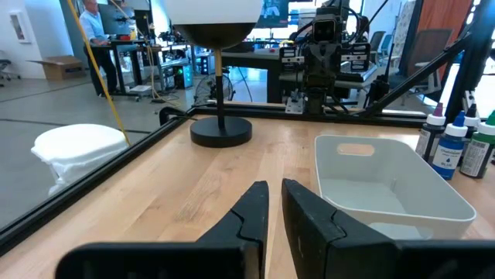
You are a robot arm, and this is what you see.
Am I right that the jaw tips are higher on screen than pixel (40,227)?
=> yes
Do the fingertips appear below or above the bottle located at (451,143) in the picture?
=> below
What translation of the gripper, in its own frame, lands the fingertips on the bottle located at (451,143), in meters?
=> 0.321 right, 0.086 down, 0.287 forward
